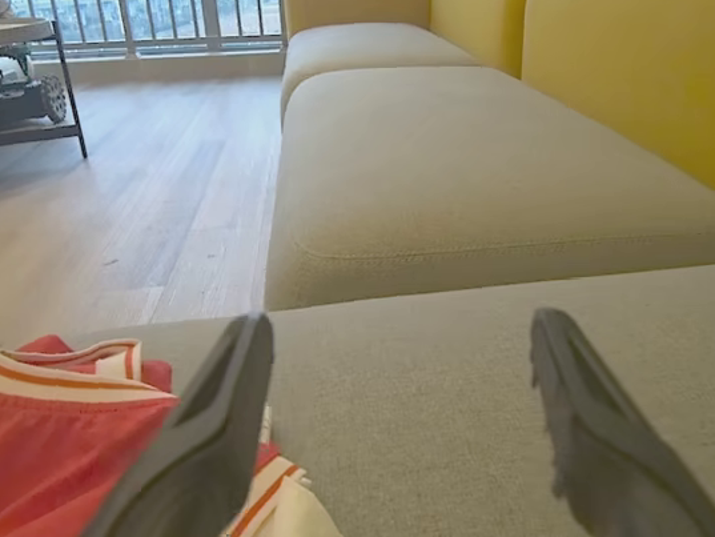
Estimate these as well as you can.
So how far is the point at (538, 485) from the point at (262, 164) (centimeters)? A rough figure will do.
It's about 196 centimeters.
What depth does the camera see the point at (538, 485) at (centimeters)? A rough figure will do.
Maybe 31 centimeters.
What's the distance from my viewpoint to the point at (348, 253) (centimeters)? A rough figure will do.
Its depth is about 70 centimeters.
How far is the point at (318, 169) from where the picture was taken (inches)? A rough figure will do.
Close to 36 inches.
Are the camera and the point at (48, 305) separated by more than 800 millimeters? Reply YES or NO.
YES
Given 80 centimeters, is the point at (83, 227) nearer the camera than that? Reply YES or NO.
NO
